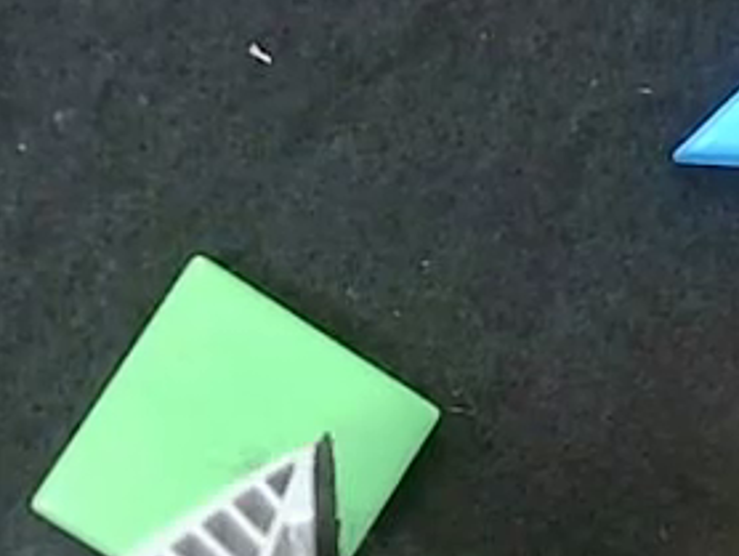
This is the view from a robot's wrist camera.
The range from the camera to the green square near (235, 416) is 14.3 centimetres.
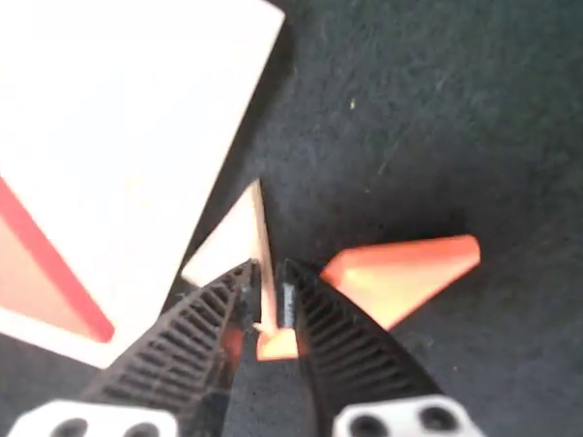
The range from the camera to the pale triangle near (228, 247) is 12.9 centimetres.
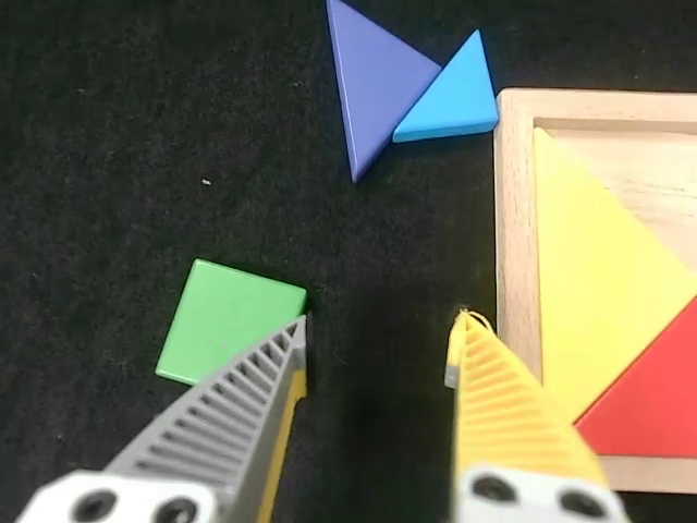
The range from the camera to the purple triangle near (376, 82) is 16.2 centimetres.
